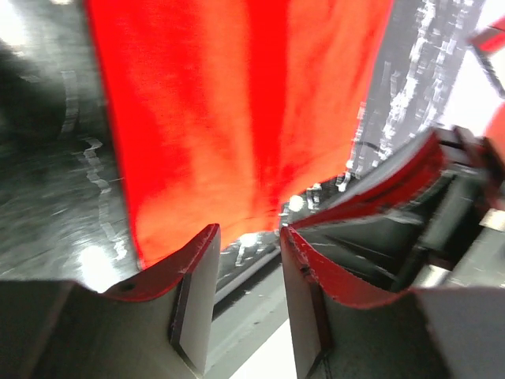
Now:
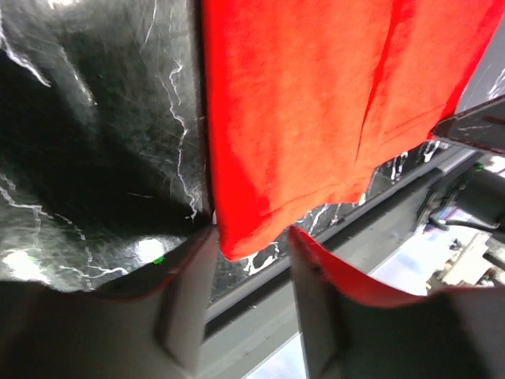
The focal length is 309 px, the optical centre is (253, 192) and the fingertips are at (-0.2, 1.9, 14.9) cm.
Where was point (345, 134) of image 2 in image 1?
[247, 175]
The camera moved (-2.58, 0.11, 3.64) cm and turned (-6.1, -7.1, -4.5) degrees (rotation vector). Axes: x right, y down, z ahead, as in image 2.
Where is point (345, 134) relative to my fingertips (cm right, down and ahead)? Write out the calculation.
Match in image 1: (247, 175)
Lens distortion: small
With the camera's turn undone = (247, 175) rotated by (6.1, 7.1, 4.5) degrees = (288, 143)
Parallax in x = 288 − 345 = -57 px
Pixels from centre = 288 − 253 = 35 px
Depth = (focal length × move right − pixels from centre × move ahead) / parallax = (309 × (-2.58) − 35 × 3.64) / (-57) = (-797.22 − 127.4) / (-57) = -924.62 / (-57) = 16.2 cm
Right of the camera = (x − centre x) × depth / focal length = (345 − 253) × 16.2 / 309 = 4.8 cm
Down from the camera = (y − centre y) × depth / focal length = (134 − 192) × 16.2 / 309 = -3.0 cm
From the fingertips = (right, down, depth) − fingertips = (4.8, -3.0, 16.2) − (-0.2, 1.9, 14.9) = (5.0, -4.9, 1.3) cm
Between the fingers? no
